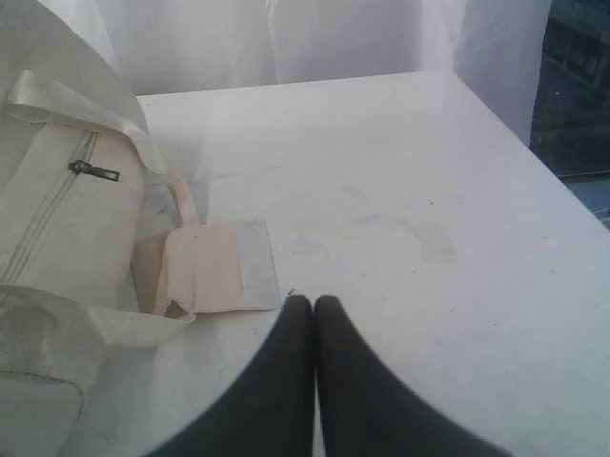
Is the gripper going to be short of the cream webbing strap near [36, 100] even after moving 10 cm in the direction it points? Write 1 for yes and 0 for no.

1

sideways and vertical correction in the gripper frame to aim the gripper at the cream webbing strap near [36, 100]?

14.7 cm left; 3.8 cm up

